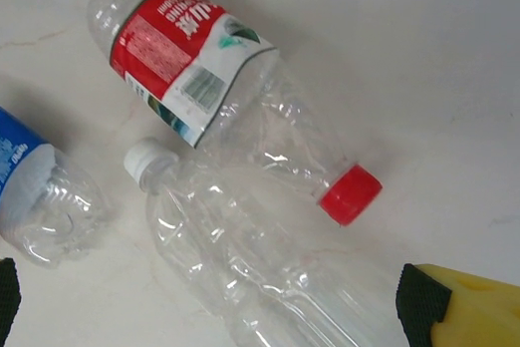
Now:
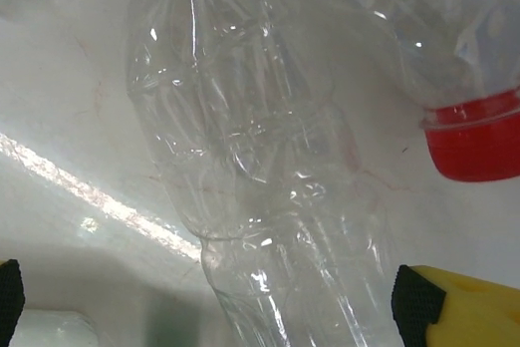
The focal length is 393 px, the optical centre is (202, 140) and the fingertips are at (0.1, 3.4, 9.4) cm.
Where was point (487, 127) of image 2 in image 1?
[342, 180]
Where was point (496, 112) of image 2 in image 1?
[339, 175]
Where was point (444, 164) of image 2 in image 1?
[337, 215]
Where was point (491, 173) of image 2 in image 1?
[362, 201]
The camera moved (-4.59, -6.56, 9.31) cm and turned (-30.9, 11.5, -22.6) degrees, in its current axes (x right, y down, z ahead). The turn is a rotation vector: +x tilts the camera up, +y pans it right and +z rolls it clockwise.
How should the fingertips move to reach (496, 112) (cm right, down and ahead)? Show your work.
Same point in image 1: (339, 175)
Lens distortion: small
Without the rotation = (339, 175) rotated by (30.9, -11.5, 22.6) degrees = (281, -3)
Disparity in x = 281 - 496 = -215 px
Pixels from centre = 281 - 202 = 79 px
Depth = (focal length × move right - pixels from centre × move ahead) / disparity = (393 × (-4.59) - 79 × 9.31) / (-215) = (-1803.87 - 735.49) / (-215) = -2539.36 / (-215) = 11.8 cm
Right of the camera ≈ 9.0 cm
Down from the camera ≈ -0.9 cm
Offset = (right, down, depth) - fingertips = (9.0, -0.9, 11.8) - (0.1, 3.4, 9.4) = (8.9, -4.3, 2.4) cm
Is that point where the fingertips would close? no
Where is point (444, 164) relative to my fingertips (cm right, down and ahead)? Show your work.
Same point in image 1: (337, 215)
Lens distortion: small
Without the rotation = (337, 215) rotated by (30.9, -11.5, 22.6) degrees = (259, 34)
Disparity in x = 259 - 444 = -185 px
Pixels from centre = 259 - 202 = 57 px
Depth = (focal length × move right - pixels from centre × move ahead) / disparity = (393 × (-4.59) - 57 × 9.31) / (-185) = (-1803.87 - 530.67) / (-185) = -2334.54 / (-185) = 12.6 cm
Right of the camera = (x - centre x) × depth / focal length = (444 - 202) × 12.6 / 393 = 7.8 cm
Down from the camera = (y - centre y) × depth / focal length = (164 - 140) × 12.6 / 393 = 0.8 cm
Offset = (right, down, depth) - fingertips = (7.8, 0.8, 12.6) - (0.1, 3.4, 9.4) = (7.7, -2.6, 3.2) cm
Is that point where the fingertips would close? no
